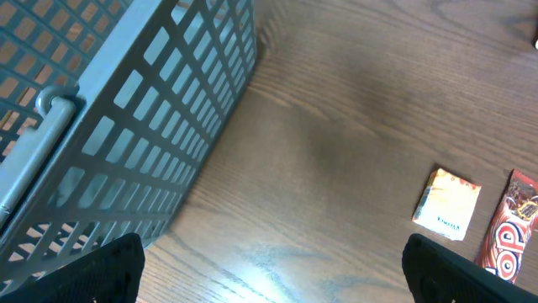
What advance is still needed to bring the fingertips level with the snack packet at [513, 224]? 18.2 cm
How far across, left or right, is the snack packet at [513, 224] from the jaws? right: 29.0 cm
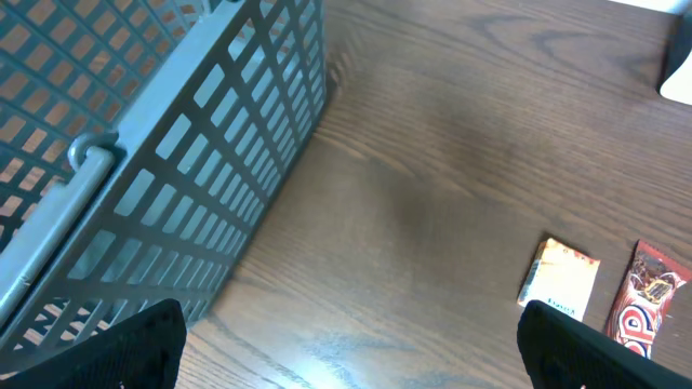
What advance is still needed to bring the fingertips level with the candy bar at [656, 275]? 20.9 cm
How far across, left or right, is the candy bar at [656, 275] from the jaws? right: 31.0 cm
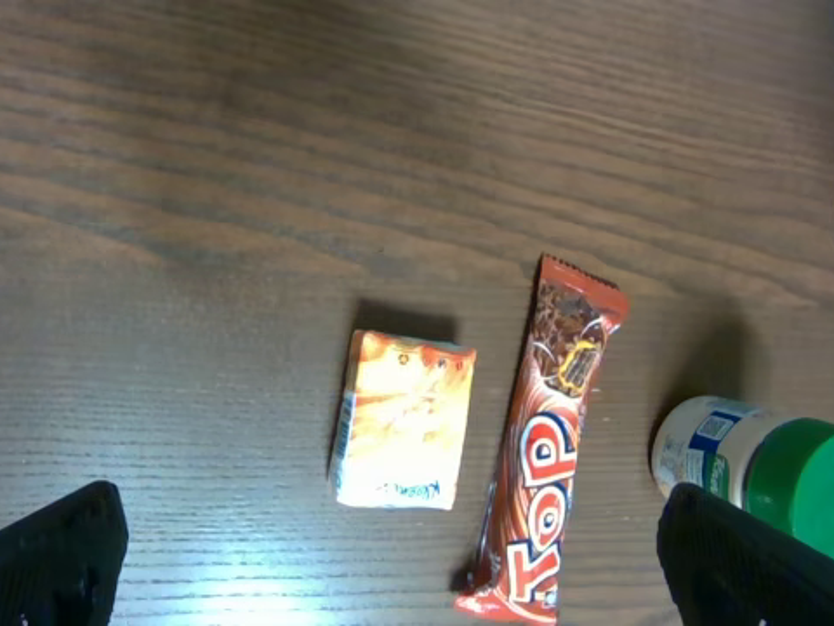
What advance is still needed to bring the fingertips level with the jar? 11.1 cm
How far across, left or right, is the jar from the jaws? right: 17.4 cm
